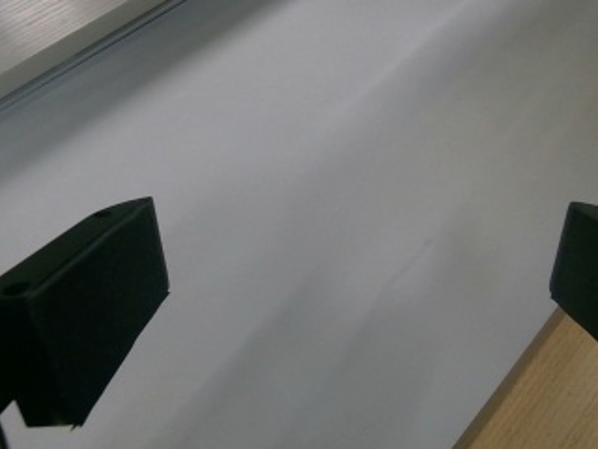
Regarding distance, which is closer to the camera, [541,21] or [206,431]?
[206,431]

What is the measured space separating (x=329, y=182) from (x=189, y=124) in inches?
2.81

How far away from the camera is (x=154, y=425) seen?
12.4cm

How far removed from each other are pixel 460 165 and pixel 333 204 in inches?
2.09

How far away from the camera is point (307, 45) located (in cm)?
20.3

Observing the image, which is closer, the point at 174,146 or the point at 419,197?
the point at 419,197

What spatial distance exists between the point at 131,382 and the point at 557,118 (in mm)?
189

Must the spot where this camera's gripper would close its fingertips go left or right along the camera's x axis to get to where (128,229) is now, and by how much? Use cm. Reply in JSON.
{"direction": "left", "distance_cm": 5.3}

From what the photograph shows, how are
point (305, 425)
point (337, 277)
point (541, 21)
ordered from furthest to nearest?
point (541, 21) → point (337, 277) → point (305, 425)

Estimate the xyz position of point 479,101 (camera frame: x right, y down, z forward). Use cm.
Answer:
(7.9, -5.4, 17.1)

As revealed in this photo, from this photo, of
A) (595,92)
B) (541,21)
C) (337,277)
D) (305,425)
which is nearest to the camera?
(305,425)

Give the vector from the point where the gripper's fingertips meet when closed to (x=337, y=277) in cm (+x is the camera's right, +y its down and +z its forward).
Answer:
(-0.5, 1.6, 2.9)

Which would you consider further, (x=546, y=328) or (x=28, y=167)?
(x=28, y=167)

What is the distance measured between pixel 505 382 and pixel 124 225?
115 mm

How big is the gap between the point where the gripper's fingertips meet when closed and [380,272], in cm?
3.3

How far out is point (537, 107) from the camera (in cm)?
16.6

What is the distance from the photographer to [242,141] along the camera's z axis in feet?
0.578

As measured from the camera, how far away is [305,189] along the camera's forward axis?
6.28 inches

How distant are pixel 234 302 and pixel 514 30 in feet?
0.604

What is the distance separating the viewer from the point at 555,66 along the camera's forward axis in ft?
0.579

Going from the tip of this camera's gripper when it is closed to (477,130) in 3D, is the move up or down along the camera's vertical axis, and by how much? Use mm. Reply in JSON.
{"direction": "up", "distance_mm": 42}

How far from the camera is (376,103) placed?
0.584 ft

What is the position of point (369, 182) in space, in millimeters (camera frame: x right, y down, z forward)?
(28, -16, 158)

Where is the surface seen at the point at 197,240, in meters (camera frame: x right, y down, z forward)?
(-0.038, 0.006, 0.154)

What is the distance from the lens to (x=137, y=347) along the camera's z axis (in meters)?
0.137

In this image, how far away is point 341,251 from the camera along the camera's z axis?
0.144 meters
